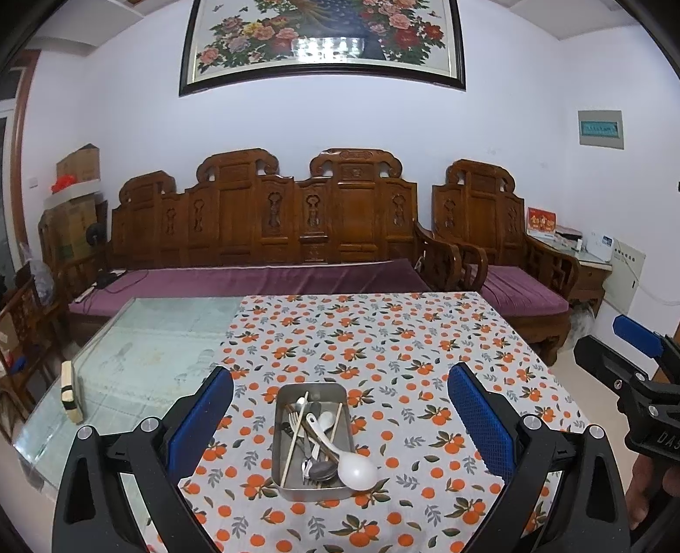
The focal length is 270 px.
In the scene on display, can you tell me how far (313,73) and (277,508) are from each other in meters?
1.810

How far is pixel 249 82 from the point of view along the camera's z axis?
123.7 centimetres

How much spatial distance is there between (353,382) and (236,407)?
0.244m

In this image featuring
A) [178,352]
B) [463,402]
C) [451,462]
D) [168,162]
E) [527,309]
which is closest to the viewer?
[463,402]

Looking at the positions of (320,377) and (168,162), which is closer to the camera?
(320,377)

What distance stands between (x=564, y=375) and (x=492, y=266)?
0.820 meters

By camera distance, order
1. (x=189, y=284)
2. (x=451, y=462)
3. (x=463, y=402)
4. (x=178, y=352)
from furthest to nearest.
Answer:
(x=189, y=284)
(x=178, y=352)
(x=451, y=462)
(x=463, y=402)

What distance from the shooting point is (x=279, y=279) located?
129.0 cm

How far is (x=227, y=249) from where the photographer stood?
1476 millimetres

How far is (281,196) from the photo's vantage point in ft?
4.758

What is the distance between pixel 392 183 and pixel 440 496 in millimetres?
1464

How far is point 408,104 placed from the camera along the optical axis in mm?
1317

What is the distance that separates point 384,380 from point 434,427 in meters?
0.154

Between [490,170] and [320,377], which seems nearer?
[320,377]

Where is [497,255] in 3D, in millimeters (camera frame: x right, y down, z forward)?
(1011, -149, 1514)

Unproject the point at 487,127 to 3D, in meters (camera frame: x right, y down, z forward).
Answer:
(0.943, -0.981, 1.346)

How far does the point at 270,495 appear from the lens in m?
0.286

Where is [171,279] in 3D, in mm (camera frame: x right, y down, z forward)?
(-951, 6, 1295)

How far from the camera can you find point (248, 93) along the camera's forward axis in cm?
126.4

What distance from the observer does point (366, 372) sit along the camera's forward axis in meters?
0.553

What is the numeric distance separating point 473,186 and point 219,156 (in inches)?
61.05

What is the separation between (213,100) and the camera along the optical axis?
4.134 ft

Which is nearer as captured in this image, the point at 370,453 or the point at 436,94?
the point at 370,453
